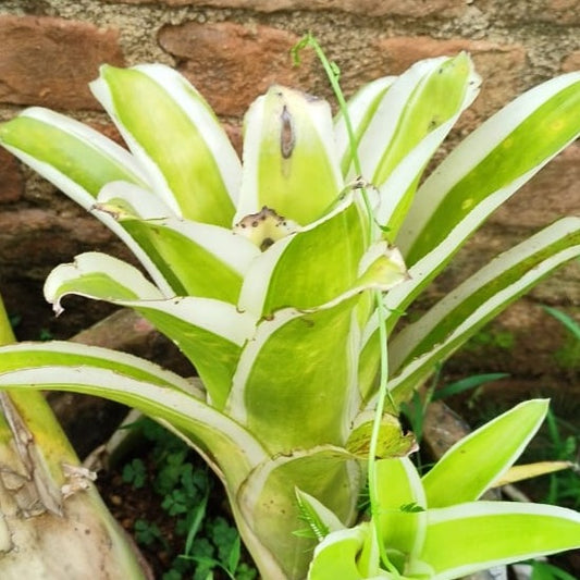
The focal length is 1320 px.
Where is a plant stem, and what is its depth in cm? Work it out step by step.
Pixel: (380, 307)
Opposite edges: (310, 37), (397, 572)
Apparent size = √((397 − 310)² + (572 − 37)²) = 542 px
True size ≈ 51.7 cm
Distance = focal length × true size / apparent size = 1320 × 51.7 / 542 = 125.9 cm
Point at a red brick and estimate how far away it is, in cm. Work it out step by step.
Pixel: (484, 60)
Opposite edges: (345, 71), (519, 77)
Apparent size = √((519 − 345)² + (77 − 71)²) = 174 px
True size ≈ 21.5 cm
Distance = focal length × true size / apparent size = 1320 × 21.5 / 174 = 163.1 cm
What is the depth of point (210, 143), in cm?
133.0
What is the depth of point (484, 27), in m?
1.599
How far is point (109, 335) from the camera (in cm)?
162.3
